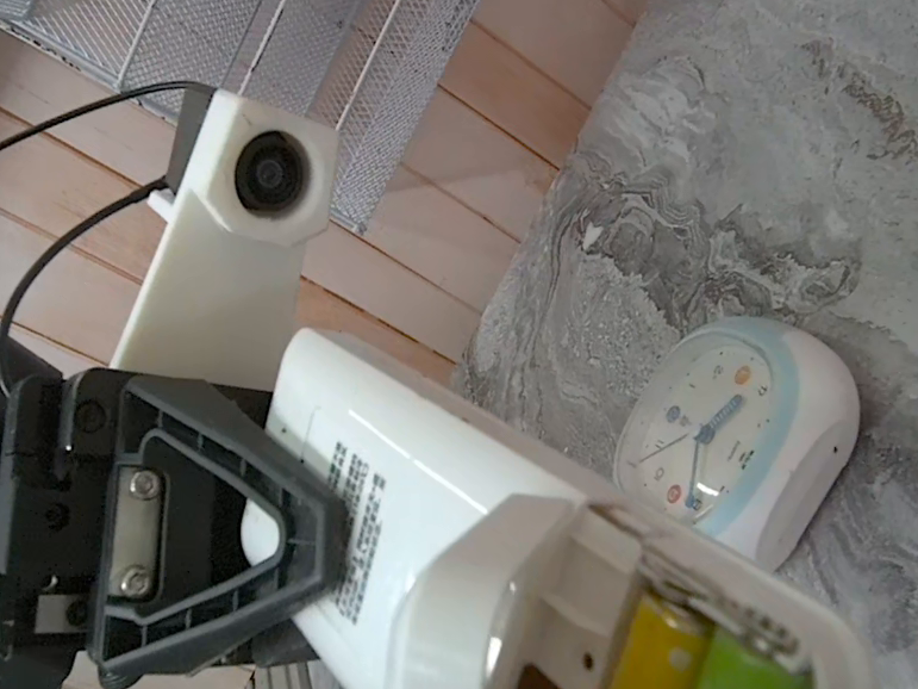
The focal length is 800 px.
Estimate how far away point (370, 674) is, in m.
0.14
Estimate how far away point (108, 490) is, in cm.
19.5
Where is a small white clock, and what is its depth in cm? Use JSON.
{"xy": [743, 421], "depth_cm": 31.4}
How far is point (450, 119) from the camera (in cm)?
67.7
